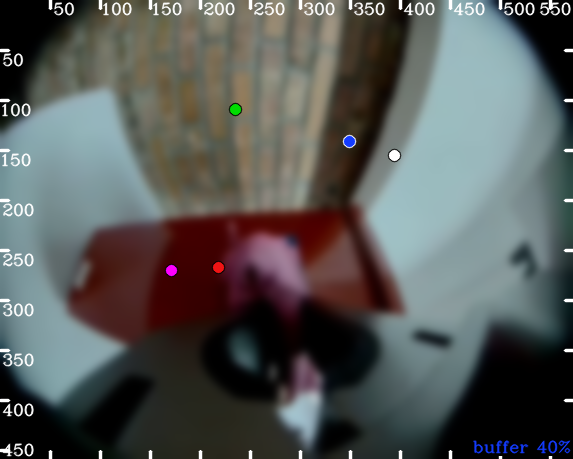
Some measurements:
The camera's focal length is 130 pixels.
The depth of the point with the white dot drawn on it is 0.24 metres.
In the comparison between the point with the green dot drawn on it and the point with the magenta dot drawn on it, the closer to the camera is the point with the magenta dot drawn on it.
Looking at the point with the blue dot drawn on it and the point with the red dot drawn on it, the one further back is the point with the blue dot drawn on it.
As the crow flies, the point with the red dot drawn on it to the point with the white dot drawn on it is 0.40 metres.
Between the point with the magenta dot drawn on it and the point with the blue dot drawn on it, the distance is 0.47 metres.
